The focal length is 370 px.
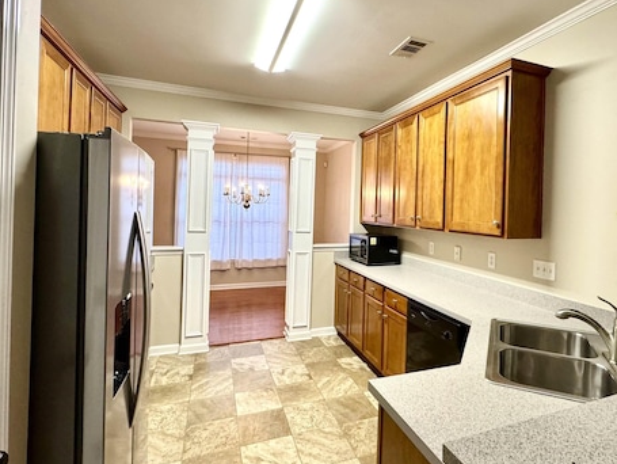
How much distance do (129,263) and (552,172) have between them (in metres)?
2.23

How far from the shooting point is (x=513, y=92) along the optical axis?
6.47 ft

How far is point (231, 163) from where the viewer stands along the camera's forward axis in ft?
20.9

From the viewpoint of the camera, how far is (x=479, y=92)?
2.20 meters

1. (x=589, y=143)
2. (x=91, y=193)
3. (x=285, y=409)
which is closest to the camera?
(x=91, y=193)

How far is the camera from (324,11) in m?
2.08

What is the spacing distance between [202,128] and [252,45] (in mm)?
1325

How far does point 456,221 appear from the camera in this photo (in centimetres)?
247

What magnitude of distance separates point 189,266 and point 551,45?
353cm

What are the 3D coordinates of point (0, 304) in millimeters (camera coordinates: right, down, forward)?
(-708, 164, 977)

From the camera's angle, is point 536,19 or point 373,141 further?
point 373,141

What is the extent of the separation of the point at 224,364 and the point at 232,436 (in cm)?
113

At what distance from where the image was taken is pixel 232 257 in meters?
6.64

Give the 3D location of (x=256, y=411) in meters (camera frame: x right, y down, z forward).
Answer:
(-0.34, 1.26, 2.74)

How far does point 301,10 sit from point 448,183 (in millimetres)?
1495

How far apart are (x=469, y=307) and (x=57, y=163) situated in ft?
6.89

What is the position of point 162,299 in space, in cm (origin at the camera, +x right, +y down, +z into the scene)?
(-139, 64, 385)

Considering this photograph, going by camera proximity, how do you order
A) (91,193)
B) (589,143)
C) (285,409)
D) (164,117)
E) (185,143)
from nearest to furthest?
(91,193) → (589,143) → (285,409) → (164,117) → (185,143)

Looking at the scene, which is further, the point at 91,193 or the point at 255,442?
the point at 255,442

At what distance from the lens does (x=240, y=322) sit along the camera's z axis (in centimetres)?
483

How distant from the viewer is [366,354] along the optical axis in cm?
336

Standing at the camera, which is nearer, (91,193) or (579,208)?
(91,193)

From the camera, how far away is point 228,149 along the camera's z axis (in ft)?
21.0
